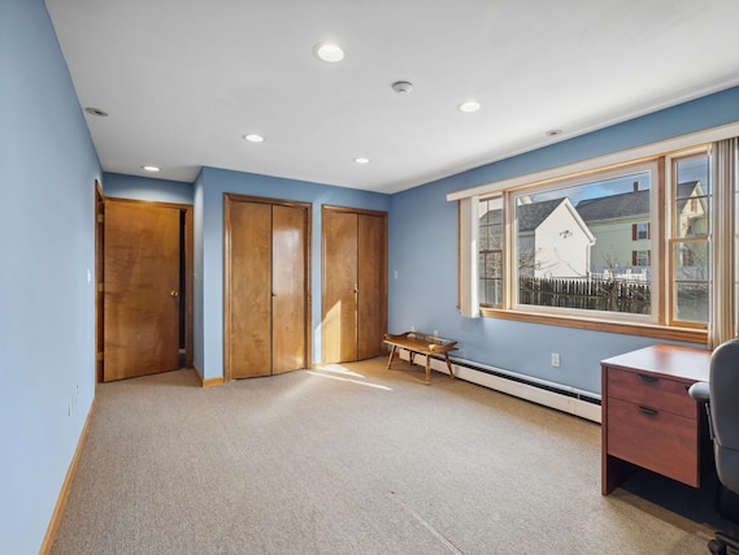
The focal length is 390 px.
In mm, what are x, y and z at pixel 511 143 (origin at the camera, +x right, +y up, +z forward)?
(1272, 1197, 3406)

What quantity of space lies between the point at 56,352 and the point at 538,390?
3527 millimetres

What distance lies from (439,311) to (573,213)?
1.87 m

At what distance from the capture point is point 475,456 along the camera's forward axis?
2542 millimetres

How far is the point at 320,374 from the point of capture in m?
4.60

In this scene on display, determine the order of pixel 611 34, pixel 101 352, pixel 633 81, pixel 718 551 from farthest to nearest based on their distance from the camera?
pixel 101 352
pixel 633 81
pixel 611 34
pixel 718 551

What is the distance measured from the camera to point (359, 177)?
464cm

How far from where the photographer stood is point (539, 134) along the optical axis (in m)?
3.17

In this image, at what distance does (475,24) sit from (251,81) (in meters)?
1.34

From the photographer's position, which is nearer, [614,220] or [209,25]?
[209,25]

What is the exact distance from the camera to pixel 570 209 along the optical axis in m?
3.44

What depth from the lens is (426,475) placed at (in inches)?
91.5

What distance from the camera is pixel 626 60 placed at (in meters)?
2.06

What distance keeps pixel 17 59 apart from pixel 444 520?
8.55 feet

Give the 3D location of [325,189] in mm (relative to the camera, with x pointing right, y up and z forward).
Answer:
(-560, 1137, 4983)

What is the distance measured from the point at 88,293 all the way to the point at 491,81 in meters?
3.62

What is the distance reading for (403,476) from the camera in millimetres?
2315

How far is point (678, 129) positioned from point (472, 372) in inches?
109

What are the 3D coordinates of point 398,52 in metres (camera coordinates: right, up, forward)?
(0.15, 1.18, 2.03)

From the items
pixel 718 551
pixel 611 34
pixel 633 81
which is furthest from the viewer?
pixel 633 81

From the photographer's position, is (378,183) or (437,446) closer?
(437,446)

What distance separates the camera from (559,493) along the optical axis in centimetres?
210
